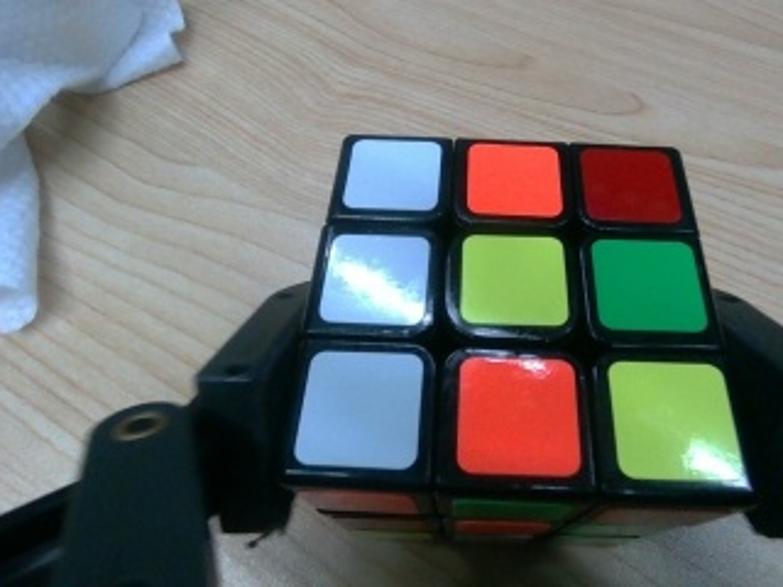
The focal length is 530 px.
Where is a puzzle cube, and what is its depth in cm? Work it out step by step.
Position in the image: (515, 319)
Opposite edges: (304, 333), (722, 348)
Apparent span = √((722 - 304)² + (348 - 333)²) = 418 px
Real span ≈ 5.0 cm
Distance = focal length · real span / apparent span = 530 · 5.0 / 418 = 6.3 cm
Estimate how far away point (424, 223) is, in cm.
7.0
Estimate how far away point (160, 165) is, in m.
0.160
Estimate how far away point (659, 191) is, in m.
0.072
